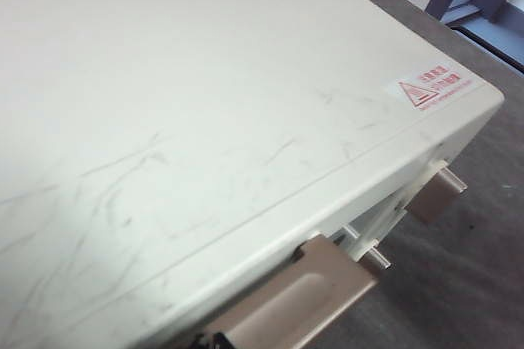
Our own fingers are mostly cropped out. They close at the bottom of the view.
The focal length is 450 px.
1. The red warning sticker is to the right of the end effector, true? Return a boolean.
true
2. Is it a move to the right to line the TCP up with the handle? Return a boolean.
true
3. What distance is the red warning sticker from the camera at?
approximately 8.5 inches
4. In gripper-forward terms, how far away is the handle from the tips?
approximately 1.0 inches
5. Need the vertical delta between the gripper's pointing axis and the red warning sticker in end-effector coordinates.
up 2.4 inches
